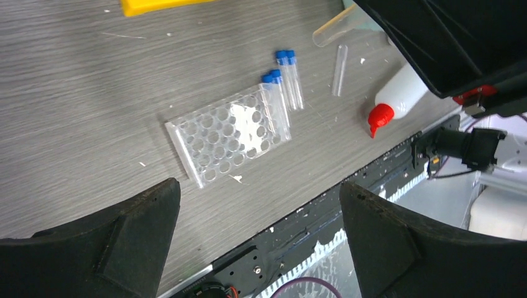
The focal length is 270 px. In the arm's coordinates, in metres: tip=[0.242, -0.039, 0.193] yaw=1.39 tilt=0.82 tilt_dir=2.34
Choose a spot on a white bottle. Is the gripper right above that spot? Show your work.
White bottle: at (405, 89)
Going straight down, the gripper lands at: (176, 136)
Error right in the picture ≈ 0.366 m
Error up in the picture ≈ 0.046 m
Picture right, in the arm's axes = (cos(yaw), sin(yaw)) = (cos(1.39), sin(1.39)) = (0.180, 0.984)
Picture up, in the arm's axes = (-sin(yaw), cos(yaw)) = (-0.984, 0.180)
Move = error right * picture right + error up * picture up = 0.366 * (0.180, 0.984) + 0.046 * (-0.984, 0.180) = (0.021, 0.368) m
Goal = tip + move = (0.242, -0.039) + (0.021, 0.368) = (0.263, 0.329) m
Distance to move = sqrt(0.021^2 + 0.368^2) = 0.369 m
Lined up (within 0.02 m)? 0.369 >= 0.02, so no
